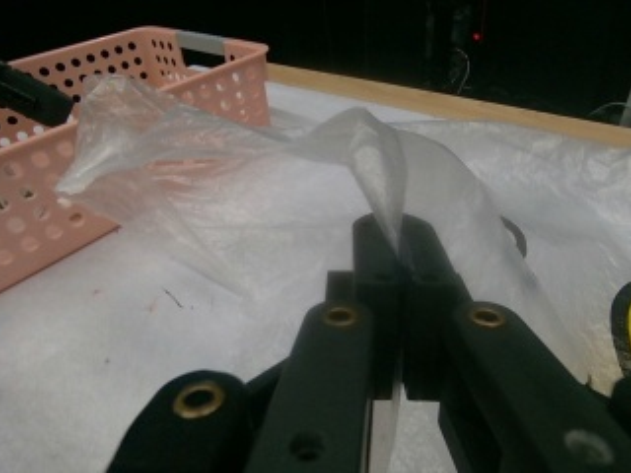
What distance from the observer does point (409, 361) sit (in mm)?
80

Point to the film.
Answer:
(233, 168)

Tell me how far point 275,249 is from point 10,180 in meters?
0.157

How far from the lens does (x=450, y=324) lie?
70mm

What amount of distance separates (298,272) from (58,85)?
35.1 centimetres

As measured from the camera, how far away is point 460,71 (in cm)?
178.9

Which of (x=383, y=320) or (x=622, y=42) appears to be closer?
(x=383, y=320)

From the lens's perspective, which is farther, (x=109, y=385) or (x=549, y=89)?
(x=549, y=89)

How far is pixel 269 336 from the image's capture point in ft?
0.727

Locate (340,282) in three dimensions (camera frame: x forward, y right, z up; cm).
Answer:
(8.7, 0.5, -0.9)

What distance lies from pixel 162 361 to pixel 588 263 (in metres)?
0.230

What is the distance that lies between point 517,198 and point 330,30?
4.230 ft

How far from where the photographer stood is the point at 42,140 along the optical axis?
265 millimetres

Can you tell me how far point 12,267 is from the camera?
11.18 inches

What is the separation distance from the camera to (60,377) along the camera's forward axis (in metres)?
0.226

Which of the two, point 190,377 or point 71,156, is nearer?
point 190,377

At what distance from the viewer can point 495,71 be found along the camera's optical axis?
1722 millimetres

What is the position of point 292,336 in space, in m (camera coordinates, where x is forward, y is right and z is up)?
(0.218, -0.011, -0.050)
